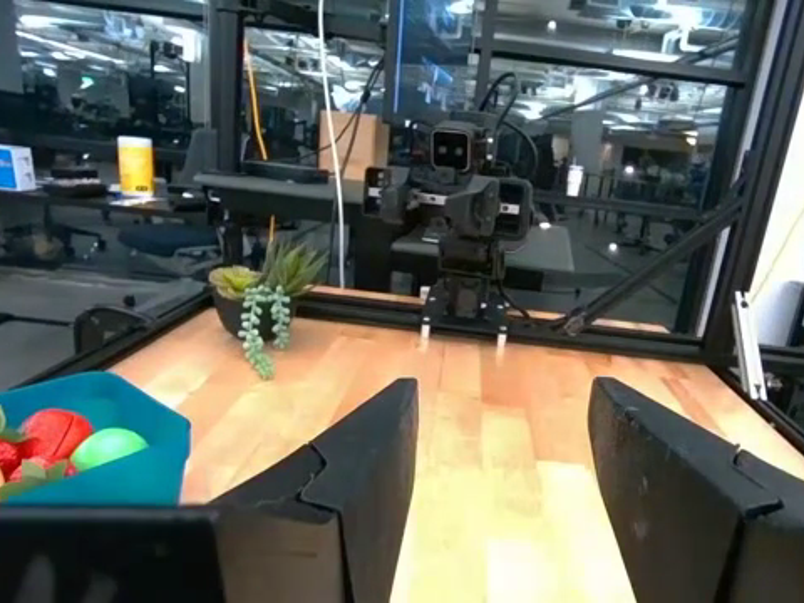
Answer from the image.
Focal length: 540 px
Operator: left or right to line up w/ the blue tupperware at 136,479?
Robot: Left
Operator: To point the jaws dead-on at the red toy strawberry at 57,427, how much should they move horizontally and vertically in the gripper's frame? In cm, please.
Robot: 26.8 cm to the left and 13.6 cm down
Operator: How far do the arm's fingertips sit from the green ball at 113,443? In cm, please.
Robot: 33.4 cm
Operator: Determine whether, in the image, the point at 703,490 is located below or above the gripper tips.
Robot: Below
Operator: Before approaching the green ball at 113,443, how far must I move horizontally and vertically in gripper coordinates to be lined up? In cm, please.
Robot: 23.0 cm to the left and 14.3 cm down
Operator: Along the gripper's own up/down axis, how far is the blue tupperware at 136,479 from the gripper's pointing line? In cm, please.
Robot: 14.6 cm down
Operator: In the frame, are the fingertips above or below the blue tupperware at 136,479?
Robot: Above
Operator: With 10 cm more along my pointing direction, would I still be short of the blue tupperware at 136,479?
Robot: Yes
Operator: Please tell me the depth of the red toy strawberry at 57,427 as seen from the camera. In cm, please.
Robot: 34.7 cm
